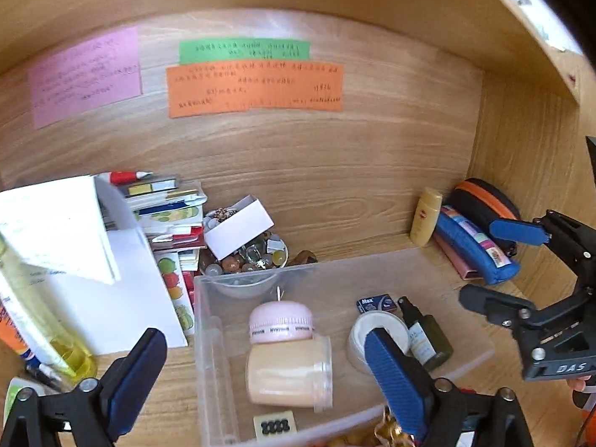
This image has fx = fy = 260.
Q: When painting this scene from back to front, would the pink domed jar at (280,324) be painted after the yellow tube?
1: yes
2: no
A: 1
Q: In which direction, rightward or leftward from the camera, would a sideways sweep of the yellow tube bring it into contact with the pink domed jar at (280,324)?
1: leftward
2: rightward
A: 1
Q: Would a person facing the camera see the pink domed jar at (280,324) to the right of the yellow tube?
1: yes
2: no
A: 1
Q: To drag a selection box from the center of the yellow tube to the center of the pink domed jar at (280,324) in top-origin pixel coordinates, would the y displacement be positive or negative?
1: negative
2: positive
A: 2
